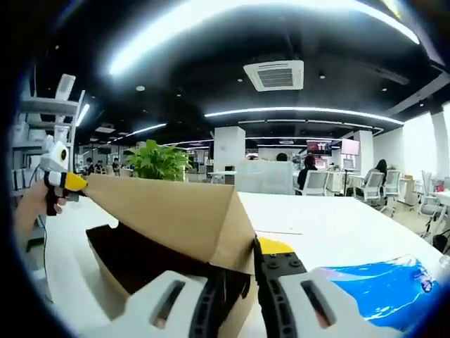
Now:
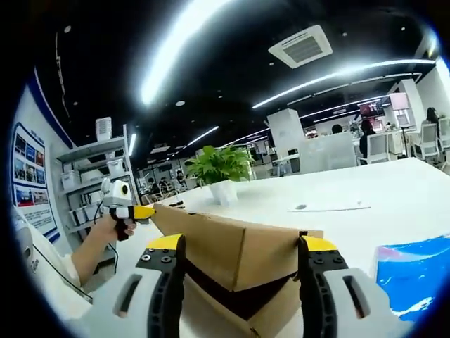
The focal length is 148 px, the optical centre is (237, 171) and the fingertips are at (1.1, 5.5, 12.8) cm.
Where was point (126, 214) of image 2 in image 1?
[58, 181]
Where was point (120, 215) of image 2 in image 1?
[52, 180]
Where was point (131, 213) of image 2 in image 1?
[63, 180]
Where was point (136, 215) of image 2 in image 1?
[67, 185]
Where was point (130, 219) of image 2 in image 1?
[61, 188]
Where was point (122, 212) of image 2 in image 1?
[55, 177]
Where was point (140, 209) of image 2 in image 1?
[73, 178]
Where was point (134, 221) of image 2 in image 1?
[64, 194]
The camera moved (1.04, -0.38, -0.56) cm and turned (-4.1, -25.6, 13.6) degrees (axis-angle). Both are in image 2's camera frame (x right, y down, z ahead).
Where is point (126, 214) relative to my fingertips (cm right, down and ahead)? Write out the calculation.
Same point in image 1: (58, 181)
Lens distortion: too large to triangulate
Depth by eye ≈ 22.6 cm
Right of the camera ≈ -22.1 cm
Down from the camera ≈ 8.5 cm
From the fingertips = (right, down, depth) − fingertips = (-22.1, 8.5, 22.6) − (1.1, 5.5, 12.8) = (-23.2, 3.0, 9.8) cm
Would closing now pinch that exact spot? no
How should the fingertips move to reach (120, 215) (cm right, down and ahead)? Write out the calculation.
Same point in image 1: (52, 180)
Lens distortion: too large to triangulate
Depth by eye ≈ 22.2 cm
Right of the camera ≈ -23.8 cm
Down from the camera ≈ 8.8 cm
From the fingertips = (right, down, depth) − fingertips = (-23.8, 8.8, 22.2) − (1.1, 5.5, 12.8) = (-24.9, 3.3, 9.4) cm
Would closing now pinch that exact spot? no
